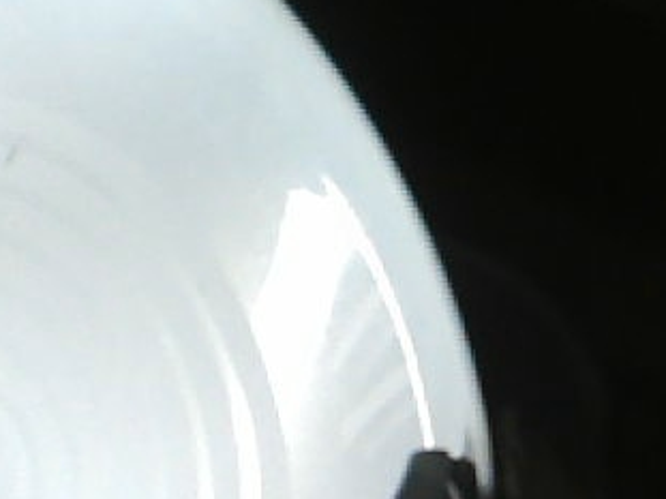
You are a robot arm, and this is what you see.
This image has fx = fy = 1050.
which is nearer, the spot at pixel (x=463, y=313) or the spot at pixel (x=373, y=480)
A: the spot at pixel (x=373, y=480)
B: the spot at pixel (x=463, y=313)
A: the spot at pixel (x=373, y=480)
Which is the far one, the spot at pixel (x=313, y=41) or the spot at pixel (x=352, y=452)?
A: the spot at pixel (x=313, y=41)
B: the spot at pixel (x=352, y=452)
A: the spot at pixel (x=313, y=41)
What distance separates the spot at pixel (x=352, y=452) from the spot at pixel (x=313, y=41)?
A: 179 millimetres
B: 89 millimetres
A: 179 millimetres
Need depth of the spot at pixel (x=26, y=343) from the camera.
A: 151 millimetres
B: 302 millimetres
A: 151 millimetres
